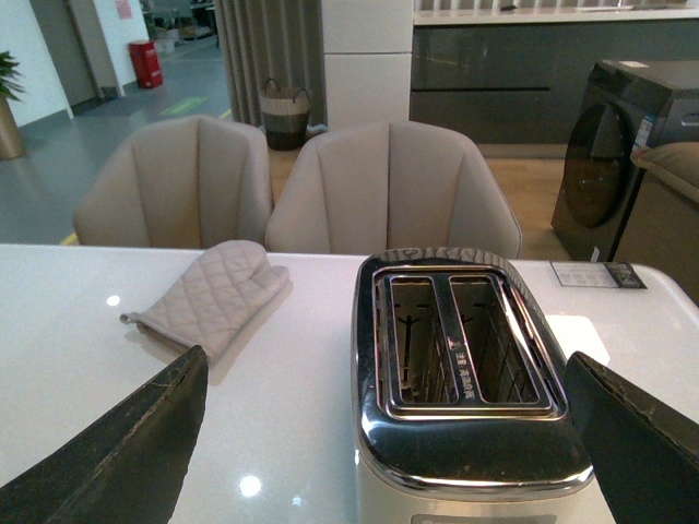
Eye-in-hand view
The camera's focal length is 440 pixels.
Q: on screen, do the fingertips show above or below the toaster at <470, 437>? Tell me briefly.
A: The fingertips appear above the toaster at <470, 437> in the 2D image.
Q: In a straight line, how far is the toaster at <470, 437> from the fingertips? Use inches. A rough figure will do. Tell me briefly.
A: The gap from the gripper tips to the toaster at <470, 437> is around 7 inches.
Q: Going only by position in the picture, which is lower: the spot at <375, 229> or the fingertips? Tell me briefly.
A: The fingertips are lower in the picture.
